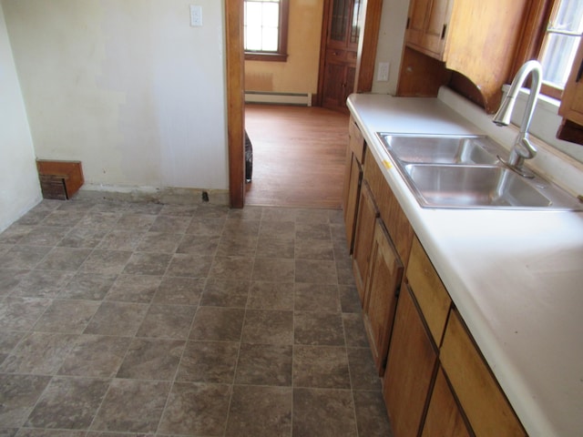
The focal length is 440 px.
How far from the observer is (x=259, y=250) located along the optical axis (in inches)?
112

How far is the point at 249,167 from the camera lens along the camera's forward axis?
3840mm

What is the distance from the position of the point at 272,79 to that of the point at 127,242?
4.48 meters

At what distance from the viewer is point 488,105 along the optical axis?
2.18 metres

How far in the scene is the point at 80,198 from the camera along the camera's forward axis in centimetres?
341

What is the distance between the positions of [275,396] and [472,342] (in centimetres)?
107

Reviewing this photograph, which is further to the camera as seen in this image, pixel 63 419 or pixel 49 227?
pixel 49 227

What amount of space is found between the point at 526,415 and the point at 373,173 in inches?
56.5

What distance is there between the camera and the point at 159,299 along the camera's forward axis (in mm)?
2348

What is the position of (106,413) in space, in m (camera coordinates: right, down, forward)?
(-0.71, 0.75, 1.70)

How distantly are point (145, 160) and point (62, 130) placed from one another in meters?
0.62

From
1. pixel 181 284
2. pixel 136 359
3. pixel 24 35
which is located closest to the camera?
pixel 136 359

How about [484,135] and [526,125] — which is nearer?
[526,125]

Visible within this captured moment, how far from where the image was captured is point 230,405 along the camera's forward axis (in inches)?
69.3

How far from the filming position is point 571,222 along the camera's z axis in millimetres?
1331

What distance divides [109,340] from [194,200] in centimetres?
155

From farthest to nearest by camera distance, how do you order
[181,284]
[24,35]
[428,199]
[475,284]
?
[24,35], [181,284], [428,199], [475,284]

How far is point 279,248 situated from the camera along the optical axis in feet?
9.45

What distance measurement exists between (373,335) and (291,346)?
1.33 ft

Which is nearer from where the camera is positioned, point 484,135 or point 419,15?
point 484,135

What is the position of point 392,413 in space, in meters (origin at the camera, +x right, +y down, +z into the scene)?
(0.36, 0.69, 1.58)

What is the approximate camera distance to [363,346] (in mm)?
2088

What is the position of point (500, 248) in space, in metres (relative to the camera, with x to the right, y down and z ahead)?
(0.55, 0.08, 1.17)
